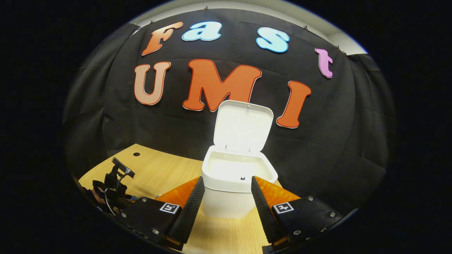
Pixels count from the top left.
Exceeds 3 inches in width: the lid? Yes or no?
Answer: yes
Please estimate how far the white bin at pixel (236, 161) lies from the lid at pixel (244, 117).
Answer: 7.5 inches
